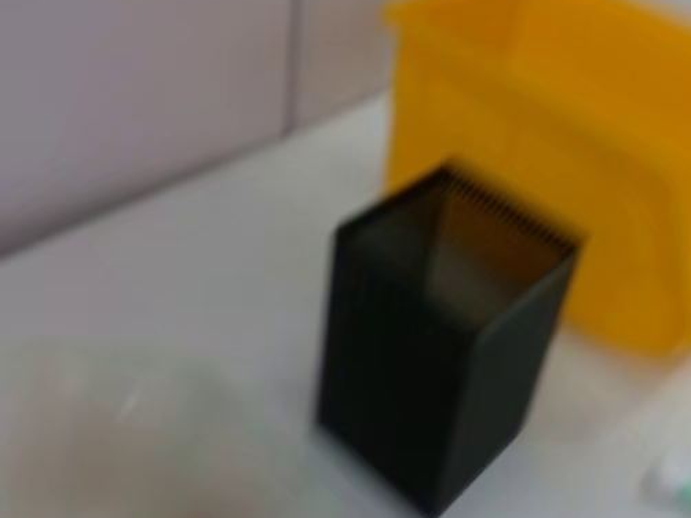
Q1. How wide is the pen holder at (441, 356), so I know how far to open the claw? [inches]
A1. roughly 3.8 inches

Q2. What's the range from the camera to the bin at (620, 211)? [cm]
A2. roughly 39.0 centimetres

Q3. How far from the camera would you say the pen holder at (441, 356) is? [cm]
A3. roughly 30.6 centimetres

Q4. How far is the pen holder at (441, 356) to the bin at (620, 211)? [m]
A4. roughly 0.130 metres

